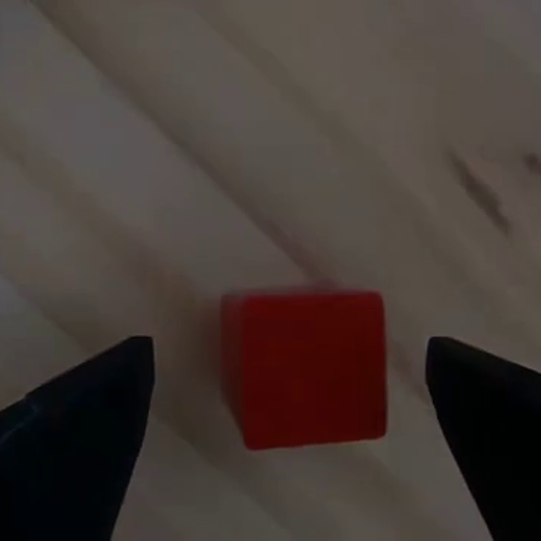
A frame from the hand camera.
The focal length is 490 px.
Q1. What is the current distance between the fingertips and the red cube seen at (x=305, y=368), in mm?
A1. 20 millimeters

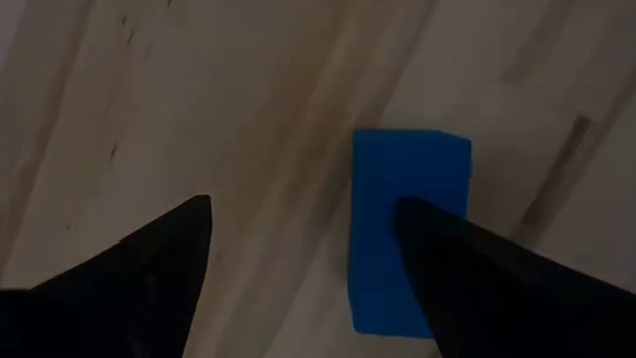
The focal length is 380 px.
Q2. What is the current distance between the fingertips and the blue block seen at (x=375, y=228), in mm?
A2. 20 millimeters

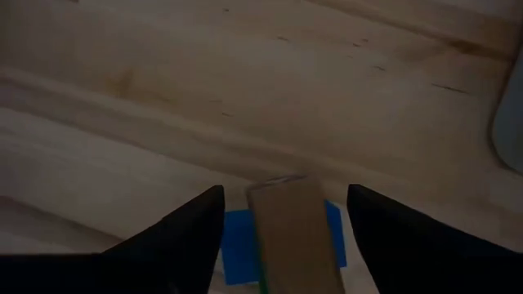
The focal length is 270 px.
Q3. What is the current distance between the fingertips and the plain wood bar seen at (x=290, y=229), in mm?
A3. 23 millimeters

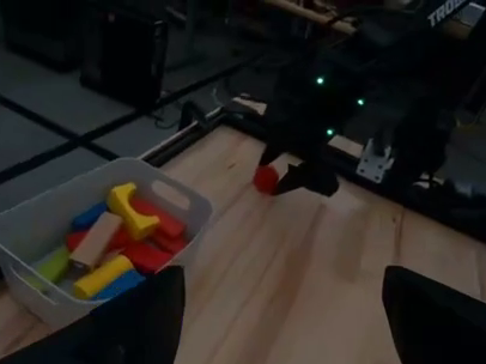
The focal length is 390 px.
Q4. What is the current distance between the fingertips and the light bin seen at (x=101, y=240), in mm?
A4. 344 millimeters

